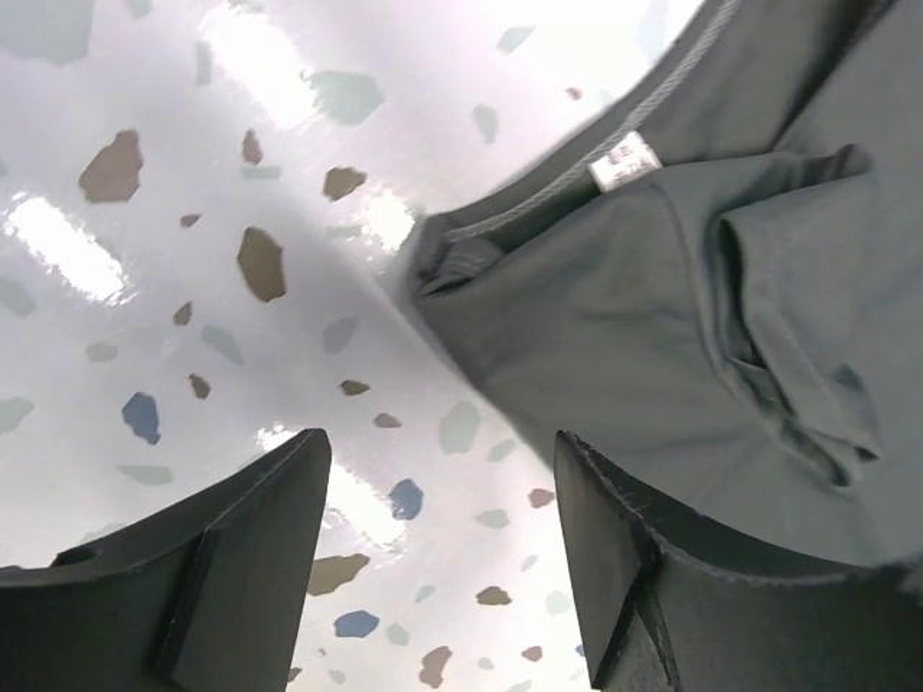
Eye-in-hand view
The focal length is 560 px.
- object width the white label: 1.2 centimeters
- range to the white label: 18.9 centimeters
